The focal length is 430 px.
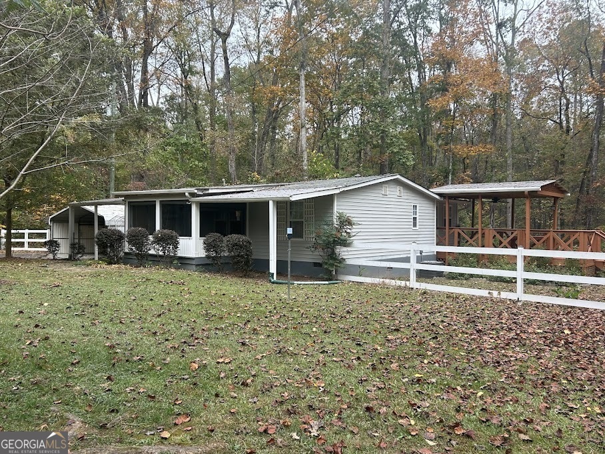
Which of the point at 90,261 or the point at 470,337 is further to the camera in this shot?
the point at 90,261

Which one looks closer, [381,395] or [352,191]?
[381,395]

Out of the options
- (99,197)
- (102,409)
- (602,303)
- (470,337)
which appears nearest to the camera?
(102,409)

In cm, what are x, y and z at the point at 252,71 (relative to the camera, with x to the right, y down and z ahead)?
(-349, -1083, 3009)

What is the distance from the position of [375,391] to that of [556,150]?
26.8 metres

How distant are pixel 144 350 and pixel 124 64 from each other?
70.7ft

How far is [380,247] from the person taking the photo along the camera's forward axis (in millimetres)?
14570

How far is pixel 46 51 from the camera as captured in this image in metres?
8.61

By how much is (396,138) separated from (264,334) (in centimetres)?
2039

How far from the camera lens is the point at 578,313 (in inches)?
318

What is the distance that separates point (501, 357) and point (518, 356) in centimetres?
23

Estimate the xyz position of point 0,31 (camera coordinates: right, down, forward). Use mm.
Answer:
(-6184, -4009, 8867)

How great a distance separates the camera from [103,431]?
355 cm

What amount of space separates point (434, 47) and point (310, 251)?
19.1 metres

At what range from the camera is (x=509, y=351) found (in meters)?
5.70

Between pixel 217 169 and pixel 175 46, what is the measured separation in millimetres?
8321

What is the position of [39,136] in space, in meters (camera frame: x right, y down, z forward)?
(-8.91, -3.07, 14.68)

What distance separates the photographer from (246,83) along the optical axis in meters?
30.0

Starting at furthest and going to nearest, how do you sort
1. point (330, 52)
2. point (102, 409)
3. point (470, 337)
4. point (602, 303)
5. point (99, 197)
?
point (330, 52), point (99, 197), point (602, 303), point (470, 337), point (102, 409)

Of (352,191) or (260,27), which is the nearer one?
(352,191)

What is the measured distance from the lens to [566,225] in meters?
26.7

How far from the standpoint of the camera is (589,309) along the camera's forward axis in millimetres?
8352

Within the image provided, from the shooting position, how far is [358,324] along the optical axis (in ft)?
22.8
